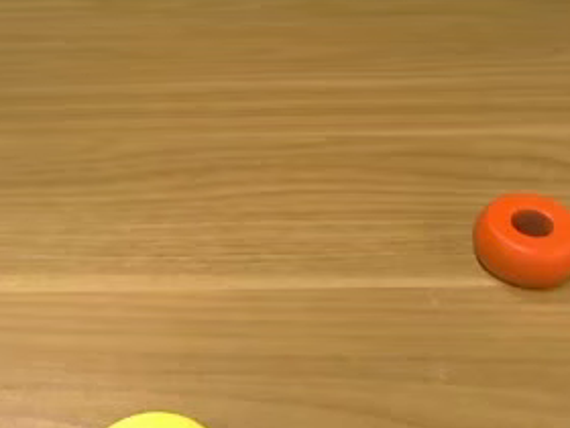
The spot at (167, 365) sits 11 in from the camera.
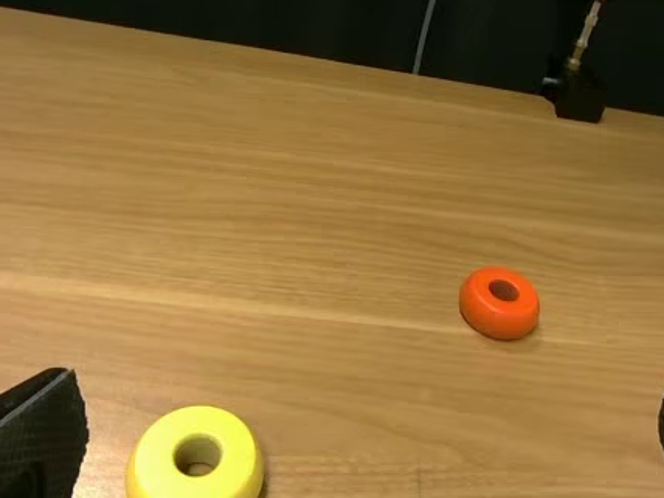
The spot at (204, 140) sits 17 in from the camera.
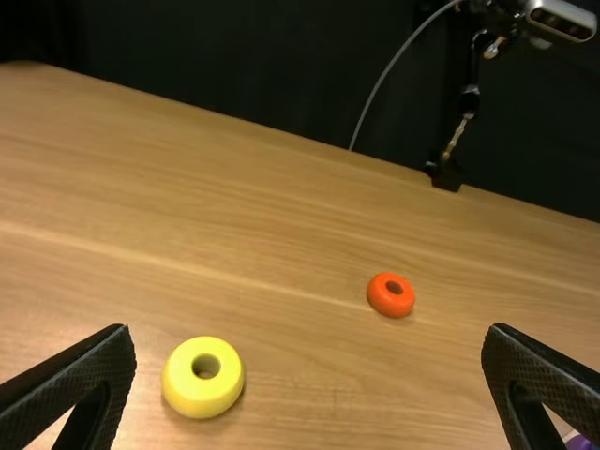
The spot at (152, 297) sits 11 in from the camera.
